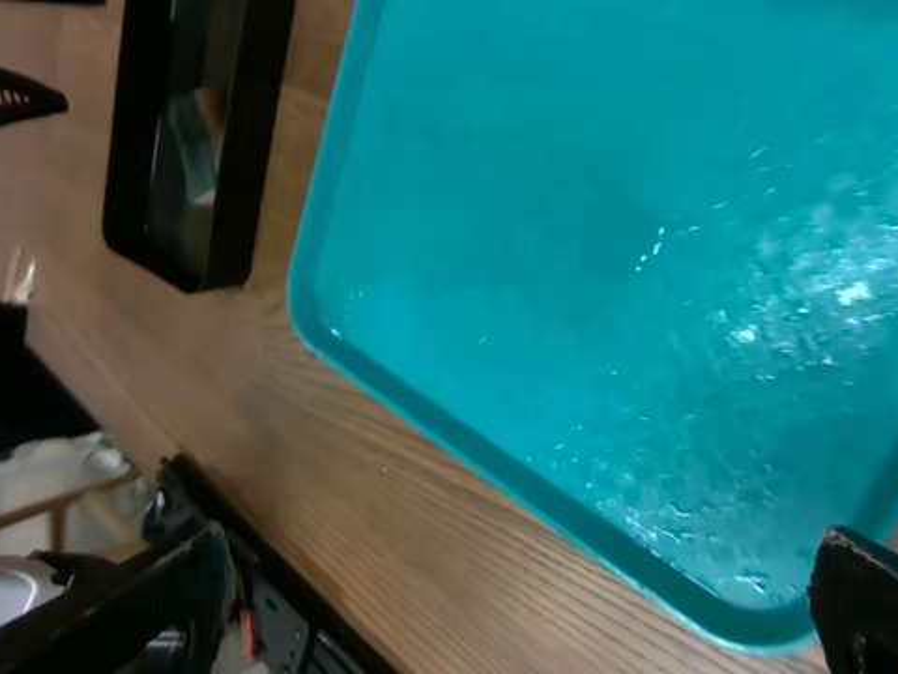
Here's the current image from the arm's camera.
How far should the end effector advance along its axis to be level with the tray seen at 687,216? 0.231 m
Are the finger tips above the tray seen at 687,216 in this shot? No
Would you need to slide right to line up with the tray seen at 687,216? Yes
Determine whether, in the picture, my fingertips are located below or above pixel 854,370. Below
